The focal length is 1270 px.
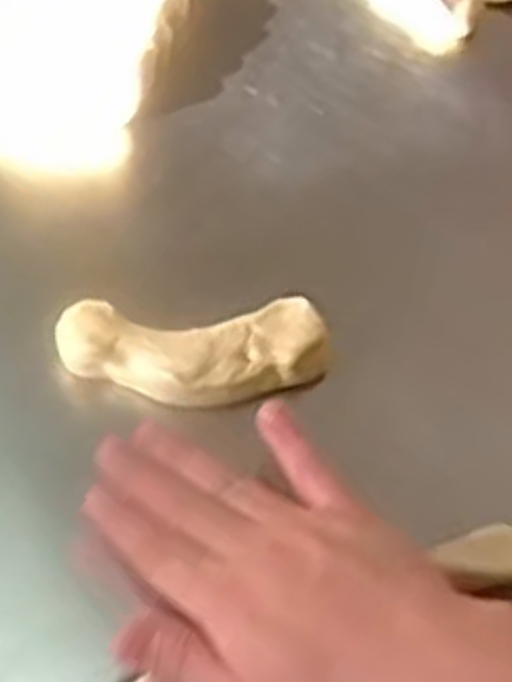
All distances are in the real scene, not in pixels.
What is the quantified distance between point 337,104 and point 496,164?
108mm

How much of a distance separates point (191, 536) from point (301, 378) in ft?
0.389

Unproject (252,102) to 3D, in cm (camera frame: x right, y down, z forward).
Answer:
(-0.2, -14.7, 78.0)

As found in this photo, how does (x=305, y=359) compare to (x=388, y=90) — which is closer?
(x=305, y=359)

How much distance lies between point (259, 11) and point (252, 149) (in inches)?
5.40

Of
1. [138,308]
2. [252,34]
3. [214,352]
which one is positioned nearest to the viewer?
[214,352]

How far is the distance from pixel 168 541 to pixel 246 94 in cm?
33.4

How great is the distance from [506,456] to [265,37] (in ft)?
1.085

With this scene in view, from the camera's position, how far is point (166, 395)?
619 mm

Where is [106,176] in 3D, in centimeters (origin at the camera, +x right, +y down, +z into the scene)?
(-9.0, -9.9, 75.7)

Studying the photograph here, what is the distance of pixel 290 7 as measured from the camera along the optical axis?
0.847m

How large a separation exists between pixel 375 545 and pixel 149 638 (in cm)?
9.9

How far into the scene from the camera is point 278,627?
0.507 meters

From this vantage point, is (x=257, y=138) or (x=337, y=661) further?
(x=257, y=138)

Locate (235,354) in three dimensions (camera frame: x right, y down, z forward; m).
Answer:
(-0.010, 0.006, 0.626)

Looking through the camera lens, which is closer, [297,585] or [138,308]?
[297,585]

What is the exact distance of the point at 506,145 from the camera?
814 millimetres

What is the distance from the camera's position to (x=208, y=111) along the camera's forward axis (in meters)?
0.771

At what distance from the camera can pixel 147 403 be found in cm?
62.4

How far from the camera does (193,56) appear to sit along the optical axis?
790mm

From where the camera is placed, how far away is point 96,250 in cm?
74.0

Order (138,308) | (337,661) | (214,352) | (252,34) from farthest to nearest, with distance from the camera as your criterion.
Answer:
(252,34) > (138,308) > (214,352) > (337,661)

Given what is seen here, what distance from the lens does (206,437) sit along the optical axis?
62.6 cm
